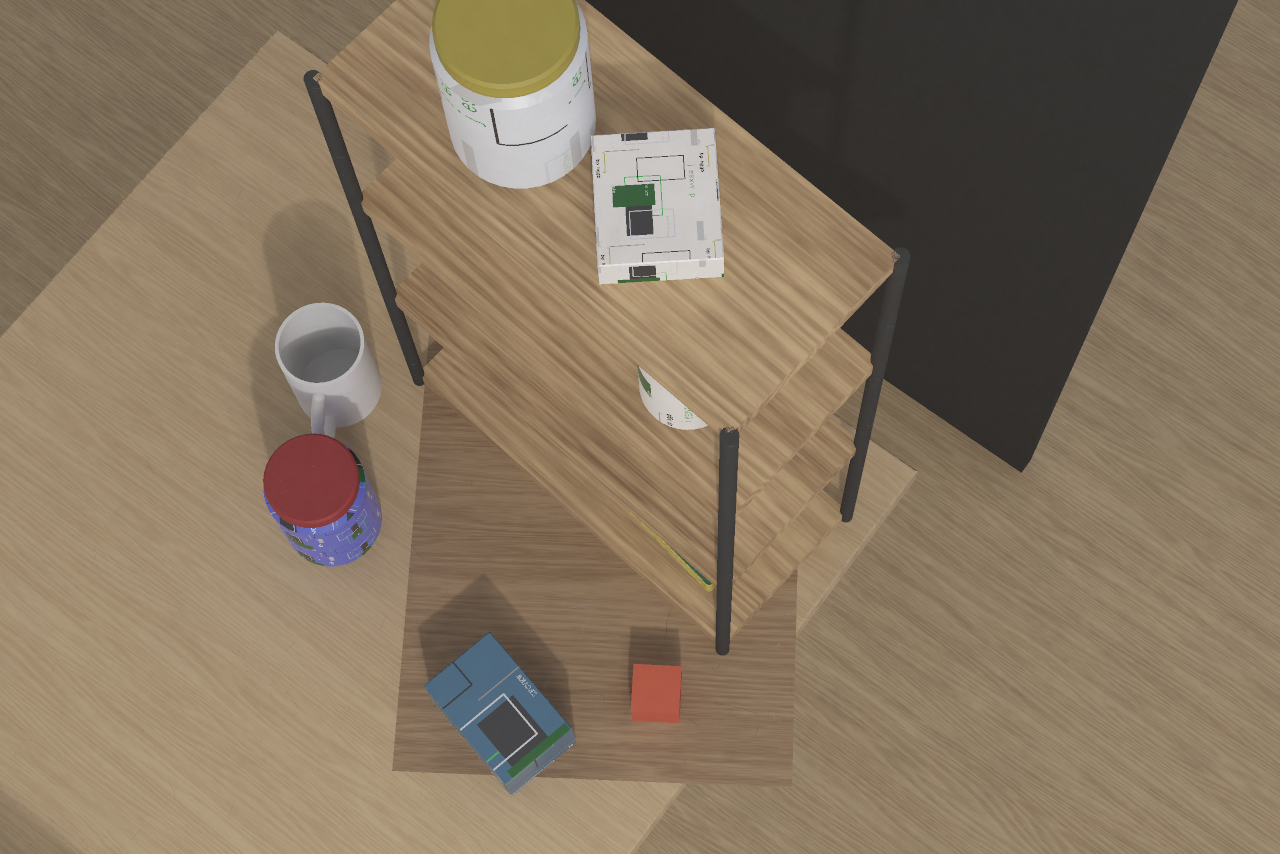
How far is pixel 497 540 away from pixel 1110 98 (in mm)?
636

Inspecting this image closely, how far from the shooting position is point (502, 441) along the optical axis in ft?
5.997

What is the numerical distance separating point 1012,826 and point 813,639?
32.0 cm

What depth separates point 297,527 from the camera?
171.7 centimetres

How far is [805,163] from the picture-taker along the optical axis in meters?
2.371

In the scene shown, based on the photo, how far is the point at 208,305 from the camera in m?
1.892

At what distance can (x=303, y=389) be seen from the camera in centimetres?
177.2

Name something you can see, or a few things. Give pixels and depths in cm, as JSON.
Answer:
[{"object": "mug", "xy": [325, 357], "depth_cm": 186.9}, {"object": "jar", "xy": [322, 499], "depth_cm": 170.6}]

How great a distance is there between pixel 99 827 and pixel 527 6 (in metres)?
0.848

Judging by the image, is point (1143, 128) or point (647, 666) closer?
point (647, 666)

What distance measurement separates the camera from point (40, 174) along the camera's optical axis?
2881 millimetres

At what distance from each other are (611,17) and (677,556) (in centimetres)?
82.9

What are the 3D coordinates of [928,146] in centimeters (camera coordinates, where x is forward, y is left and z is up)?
(214.6, -28.2, 27.4)

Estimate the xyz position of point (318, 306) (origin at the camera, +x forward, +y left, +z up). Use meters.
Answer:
(1.780, 0.261, 0.098)

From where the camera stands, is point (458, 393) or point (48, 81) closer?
point (458, 393)

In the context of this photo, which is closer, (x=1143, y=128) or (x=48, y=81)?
(x=1143, y=128)

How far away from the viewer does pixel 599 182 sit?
1295 millimetres

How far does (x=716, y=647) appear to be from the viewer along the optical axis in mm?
1764
